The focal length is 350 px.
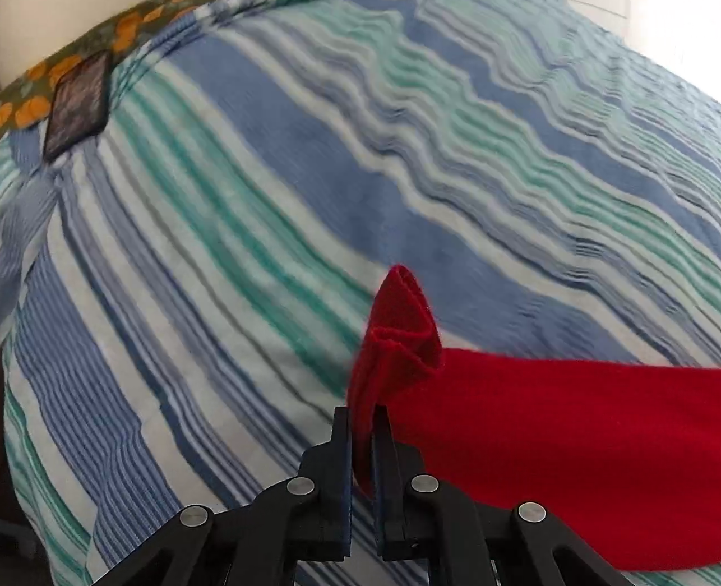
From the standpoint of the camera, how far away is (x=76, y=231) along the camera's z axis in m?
0.167

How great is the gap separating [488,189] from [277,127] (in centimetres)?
14.4

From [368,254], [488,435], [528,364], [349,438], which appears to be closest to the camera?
[349,438]

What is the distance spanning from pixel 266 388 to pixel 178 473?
0.183 feet

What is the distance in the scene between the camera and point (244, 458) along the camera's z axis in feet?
0.396

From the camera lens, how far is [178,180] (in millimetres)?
187

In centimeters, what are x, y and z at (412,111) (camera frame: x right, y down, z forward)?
(3.8, -13.7, 23.0)

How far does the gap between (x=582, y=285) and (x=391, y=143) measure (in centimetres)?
15.0

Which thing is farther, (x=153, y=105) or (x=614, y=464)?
(x=153, y=105)

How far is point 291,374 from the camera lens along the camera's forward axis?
0.471 feet

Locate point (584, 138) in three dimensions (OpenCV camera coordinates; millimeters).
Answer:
(205, -149, 247)

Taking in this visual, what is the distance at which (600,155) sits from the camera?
0.232m

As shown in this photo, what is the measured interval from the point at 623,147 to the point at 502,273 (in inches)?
9.36

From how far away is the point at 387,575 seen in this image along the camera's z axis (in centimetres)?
9.1

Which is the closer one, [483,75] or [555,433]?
[555,433]

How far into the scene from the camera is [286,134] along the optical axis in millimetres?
206

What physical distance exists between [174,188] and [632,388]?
277 mm

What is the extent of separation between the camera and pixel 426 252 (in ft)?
0.590

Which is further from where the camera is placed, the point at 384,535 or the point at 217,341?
the point at 217,341

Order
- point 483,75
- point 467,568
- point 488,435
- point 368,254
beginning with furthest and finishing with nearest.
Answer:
point 483,75 → point 368,254 → point 488,435 → point 467,568

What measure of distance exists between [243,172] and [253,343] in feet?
0.356

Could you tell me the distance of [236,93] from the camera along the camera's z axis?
210 millimetres

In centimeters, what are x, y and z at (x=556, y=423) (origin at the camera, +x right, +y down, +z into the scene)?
(7.7, 4.9, 11.1)
